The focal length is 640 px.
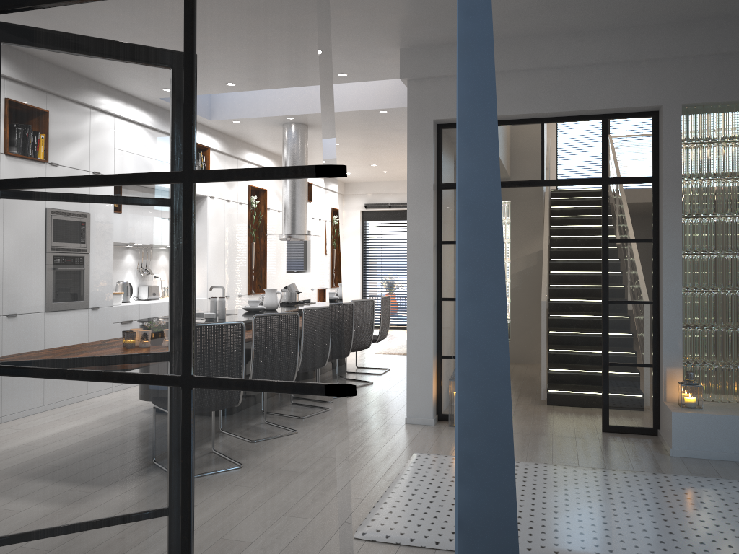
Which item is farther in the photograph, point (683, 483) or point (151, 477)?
point (683, 483)

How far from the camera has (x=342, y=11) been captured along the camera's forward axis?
16.0 ft

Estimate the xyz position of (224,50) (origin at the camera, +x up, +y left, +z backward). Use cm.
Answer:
(52, 36, -158)

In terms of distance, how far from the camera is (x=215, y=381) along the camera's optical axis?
157 cm

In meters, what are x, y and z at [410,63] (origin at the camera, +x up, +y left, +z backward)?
(1.75, -0.37, -5.68)

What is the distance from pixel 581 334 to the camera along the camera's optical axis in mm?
7228

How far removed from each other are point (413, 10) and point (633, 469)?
3690mm

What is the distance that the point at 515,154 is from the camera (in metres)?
5.66

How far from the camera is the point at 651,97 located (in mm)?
5174

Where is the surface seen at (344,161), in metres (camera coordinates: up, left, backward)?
(1.82, 0.46, -11.82)

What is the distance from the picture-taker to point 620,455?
4744 millimetres

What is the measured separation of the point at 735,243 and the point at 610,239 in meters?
0.93

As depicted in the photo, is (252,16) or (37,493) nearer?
(252,16)

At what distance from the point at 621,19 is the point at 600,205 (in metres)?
5.27

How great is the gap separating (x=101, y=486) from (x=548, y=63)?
4.84 meters

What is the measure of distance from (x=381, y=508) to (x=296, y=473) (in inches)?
91.0

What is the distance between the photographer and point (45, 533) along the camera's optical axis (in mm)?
1715

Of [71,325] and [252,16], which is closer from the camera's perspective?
[252,16]

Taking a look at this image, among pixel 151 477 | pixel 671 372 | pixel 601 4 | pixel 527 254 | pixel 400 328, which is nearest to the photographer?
pixel 151 477

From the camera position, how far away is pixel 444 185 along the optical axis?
229 inches

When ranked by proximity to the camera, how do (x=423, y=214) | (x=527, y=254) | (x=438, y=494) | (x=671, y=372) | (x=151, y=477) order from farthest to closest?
1. (x=527, y=254)
2. (x=423, y=214)
3. (x=671, y=372)
4. (x=438, y=494)
5. (x=151, y=477)

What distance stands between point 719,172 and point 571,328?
9.47ft

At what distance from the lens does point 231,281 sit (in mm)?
1570
